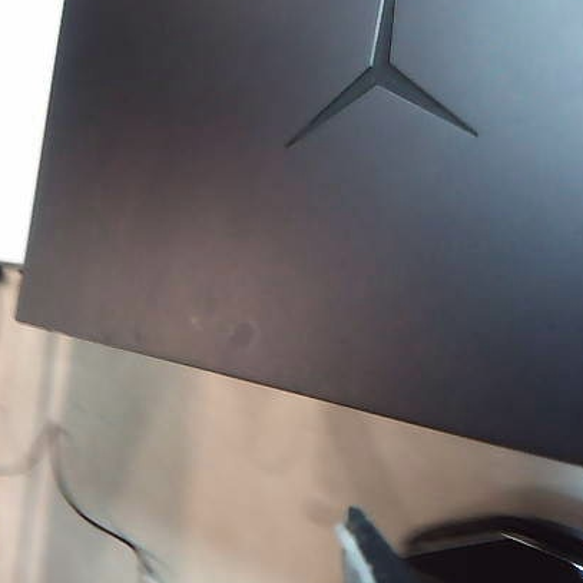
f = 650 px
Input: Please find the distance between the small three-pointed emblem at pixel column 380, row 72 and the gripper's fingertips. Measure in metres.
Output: 0.142 meters.
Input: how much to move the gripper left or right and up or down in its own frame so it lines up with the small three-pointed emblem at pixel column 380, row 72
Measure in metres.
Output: Right by 0.052 meters, then up by 0.026 meters.
